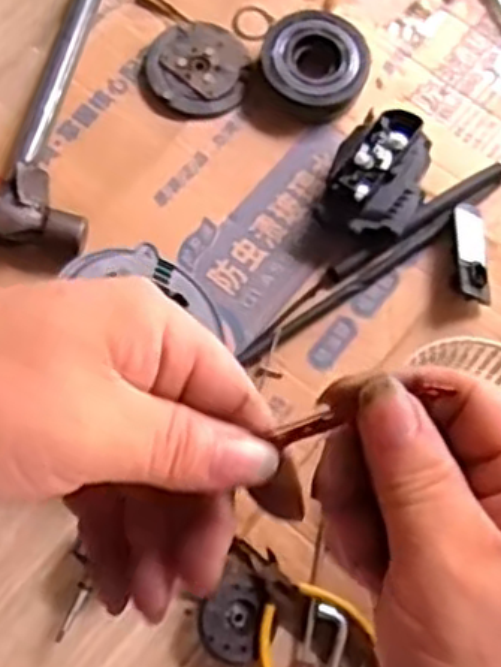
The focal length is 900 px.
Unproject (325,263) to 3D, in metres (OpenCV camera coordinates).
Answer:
(0.068, -0.064, 0.841)

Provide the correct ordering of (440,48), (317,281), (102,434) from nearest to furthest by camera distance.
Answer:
(102,434) < (317,281) < (440,48)

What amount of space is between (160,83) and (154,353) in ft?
2.218

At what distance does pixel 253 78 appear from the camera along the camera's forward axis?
0.899 metres

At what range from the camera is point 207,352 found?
0.857ft

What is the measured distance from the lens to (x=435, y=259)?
2.748 ft

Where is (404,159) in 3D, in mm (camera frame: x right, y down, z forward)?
(140, -159, 833)

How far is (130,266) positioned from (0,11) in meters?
0.368

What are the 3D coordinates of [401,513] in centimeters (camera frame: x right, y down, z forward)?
(4.1, 4.9, 25.1)

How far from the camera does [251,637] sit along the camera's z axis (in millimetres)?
729

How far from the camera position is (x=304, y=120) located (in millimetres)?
886

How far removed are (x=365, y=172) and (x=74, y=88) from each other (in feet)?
0.969

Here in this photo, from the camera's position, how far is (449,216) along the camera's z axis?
0.848 meters

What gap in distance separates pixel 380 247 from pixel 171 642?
0.391m

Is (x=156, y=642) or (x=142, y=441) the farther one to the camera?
(x=156, y=642)

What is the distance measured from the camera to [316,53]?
885 millimetres

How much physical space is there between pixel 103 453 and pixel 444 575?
0.094 meters

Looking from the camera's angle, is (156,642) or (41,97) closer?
(156,642)

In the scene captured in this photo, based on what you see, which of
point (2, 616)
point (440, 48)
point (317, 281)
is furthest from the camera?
point (440, 48)

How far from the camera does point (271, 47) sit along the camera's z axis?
887 millimetres

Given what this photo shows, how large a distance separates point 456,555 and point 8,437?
0.120 metres

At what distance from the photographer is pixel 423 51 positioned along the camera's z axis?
3.065 ft

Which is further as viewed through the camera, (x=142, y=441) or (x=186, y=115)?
(x=186, y=115)
